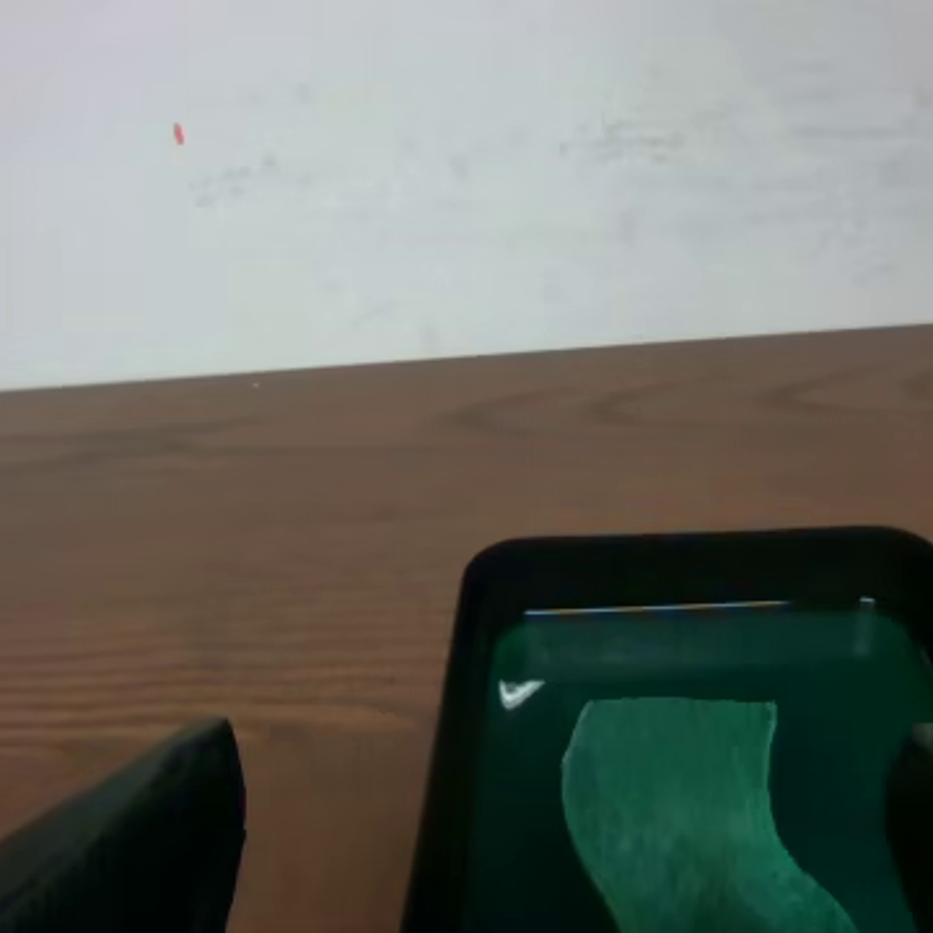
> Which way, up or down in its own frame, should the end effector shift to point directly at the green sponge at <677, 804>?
It's down in the gripper's frame.
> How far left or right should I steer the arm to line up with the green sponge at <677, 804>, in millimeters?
34 millimeters to the right, approximately.
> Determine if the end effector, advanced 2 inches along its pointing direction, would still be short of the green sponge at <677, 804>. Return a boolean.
true
